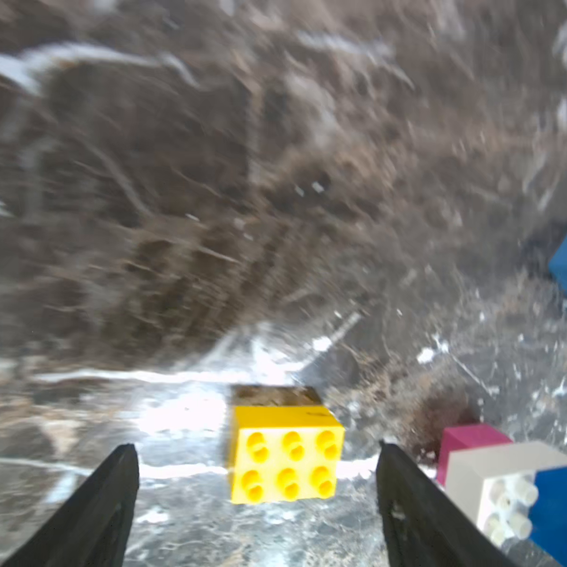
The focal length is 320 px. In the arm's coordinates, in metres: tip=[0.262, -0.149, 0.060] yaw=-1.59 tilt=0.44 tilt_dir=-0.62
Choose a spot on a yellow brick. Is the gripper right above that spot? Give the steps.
Yellow brick: pixel (285, 458)
Where the gripper would land: (226, 387)
Gap right in the image: about 0.022 m
Gap up in the image: about -0.024 m
Image right, in the arm's axes = (cos(yaw), sin(yaw)) = (cos(-1.59), sin(-1.59)) = (-0.019, -1.000)
Image up, in the arm's axes = (-sin(yaw), cos(yaw)) = (1.000, -0.019)
Move = gap right * image right + gap up * image up = 0.022 * (-0.019, -1.000) + (-0.024) * (1.000, -0.019) = (-0.024, -0.022) m
Goal = tip + move = (0.262, -0.149) + (-0.024, -0.022) = (0.238, -0.171) m
Distance to move = sqrt((-0.024)^2 + (-0.022)^2) = 0.033 m
Lined up (within 0.02 m)? 0.033 >= 0.02, so no
